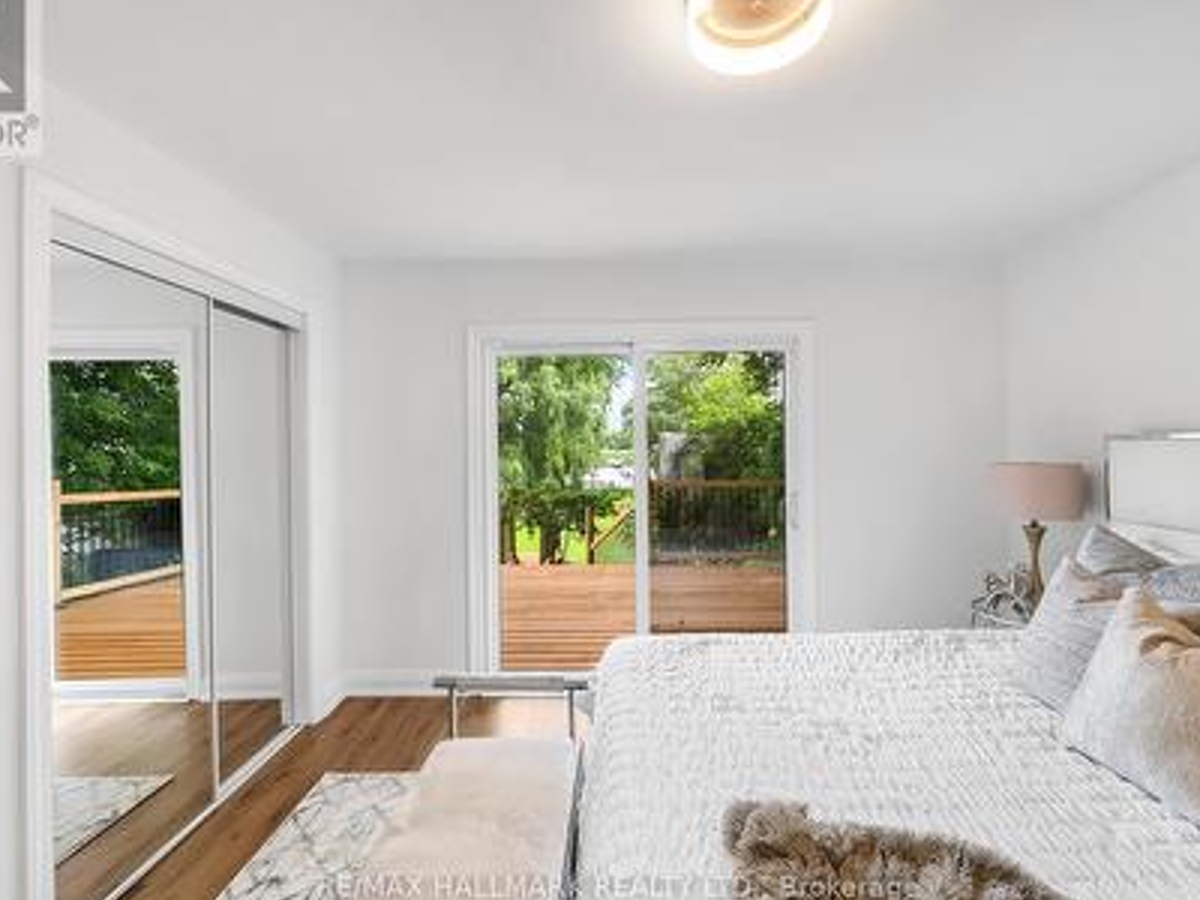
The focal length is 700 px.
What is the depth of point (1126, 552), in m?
2.264
